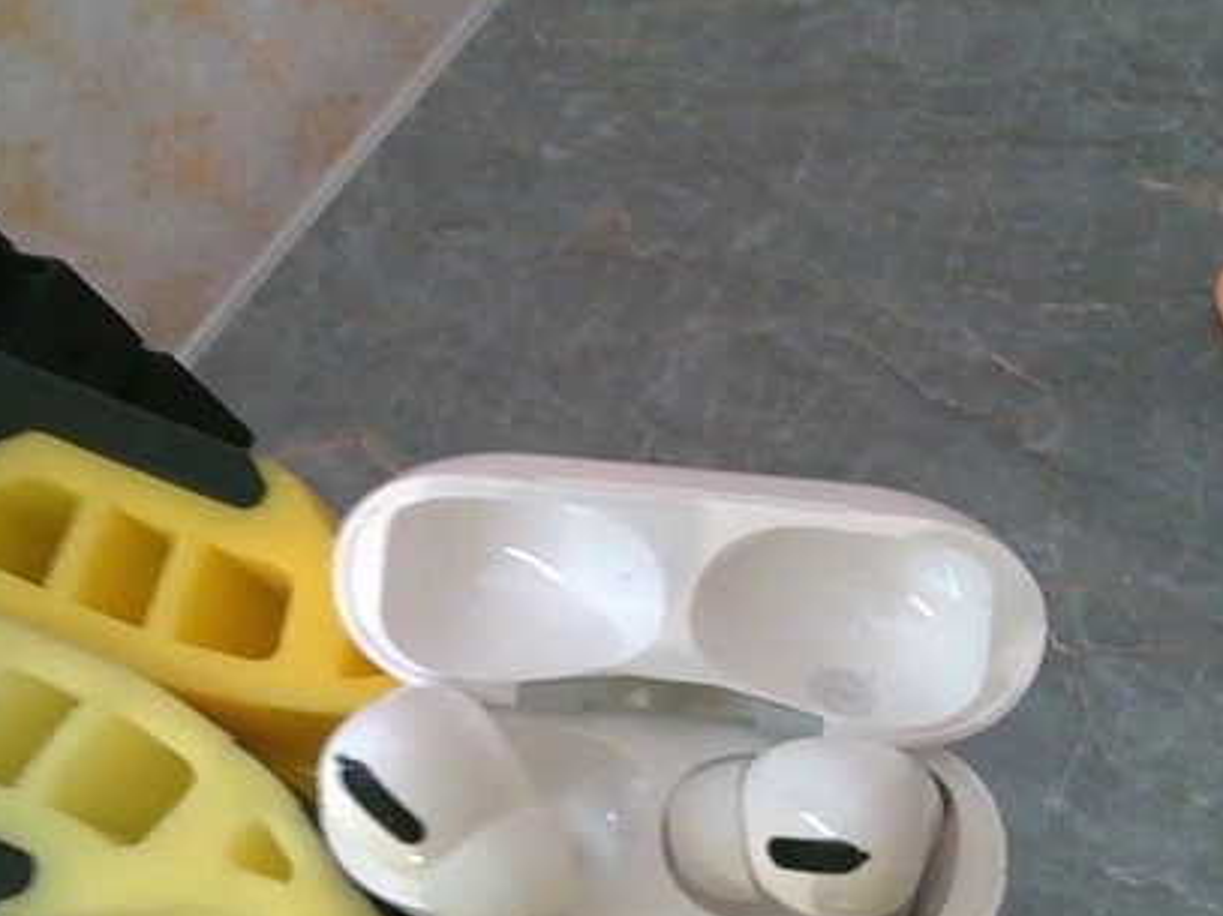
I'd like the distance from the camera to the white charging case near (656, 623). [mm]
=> 102 mm
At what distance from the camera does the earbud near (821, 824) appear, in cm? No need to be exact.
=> 10 cm
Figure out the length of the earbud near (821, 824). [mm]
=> 22 mm
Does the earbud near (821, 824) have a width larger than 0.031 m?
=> no
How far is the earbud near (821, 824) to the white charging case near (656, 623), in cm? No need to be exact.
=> 2 cm
